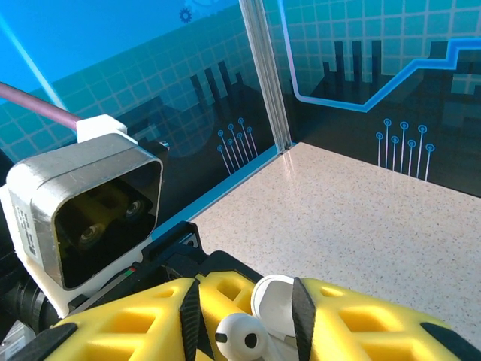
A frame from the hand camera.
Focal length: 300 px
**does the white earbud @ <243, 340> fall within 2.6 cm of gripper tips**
Yes.

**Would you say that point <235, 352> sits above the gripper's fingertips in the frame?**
No.

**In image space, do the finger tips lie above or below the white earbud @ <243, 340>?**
Above.

